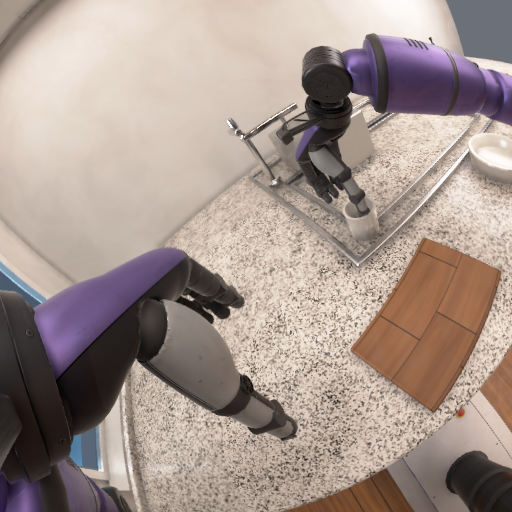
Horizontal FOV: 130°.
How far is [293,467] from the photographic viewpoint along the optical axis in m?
0.295

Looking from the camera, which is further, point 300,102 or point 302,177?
point 300,102

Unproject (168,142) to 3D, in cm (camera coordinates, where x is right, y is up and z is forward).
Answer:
(-44.3, 57.4, 98.1)

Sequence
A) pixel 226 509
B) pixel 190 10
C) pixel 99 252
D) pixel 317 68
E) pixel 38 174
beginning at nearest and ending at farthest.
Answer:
1. pixel 317 68
2. pixel 226 509
3. pixel 190 10
4. pixel 38 174
5. pixel 99 252

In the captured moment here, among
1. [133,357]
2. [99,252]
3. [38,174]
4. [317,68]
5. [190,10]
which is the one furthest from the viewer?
[99,252]

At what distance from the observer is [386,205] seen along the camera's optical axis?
56.4 cm

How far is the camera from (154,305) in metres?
0.119

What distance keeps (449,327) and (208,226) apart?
1010mm

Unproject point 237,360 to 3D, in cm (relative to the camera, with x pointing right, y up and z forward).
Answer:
(-4.7, -26.6, 53.0)

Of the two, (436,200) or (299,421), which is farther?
(436,200)

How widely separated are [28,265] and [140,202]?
32.67 inches

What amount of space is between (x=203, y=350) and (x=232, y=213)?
0.929 meters

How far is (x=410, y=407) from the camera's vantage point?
26.5cm

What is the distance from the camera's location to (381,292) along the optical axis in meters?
0.437

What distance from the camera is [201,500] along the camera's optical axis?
0.976 ft

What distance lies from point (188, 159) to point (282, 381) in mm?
1083

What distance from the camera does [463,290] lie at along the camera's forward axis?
310 millimetres

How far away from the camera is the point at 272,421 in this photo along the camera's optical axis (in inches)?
6.27

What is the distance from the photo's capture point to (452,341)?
0.277 metres

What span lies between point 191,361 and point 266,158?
1.263m

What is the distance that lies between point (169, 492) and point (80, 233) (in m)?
1.302

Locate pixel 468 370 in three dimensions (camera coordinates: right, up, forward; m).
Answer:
(0.379, -0.204, 0.234)

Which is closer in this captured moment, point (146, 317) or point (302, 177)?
point (146, 317)
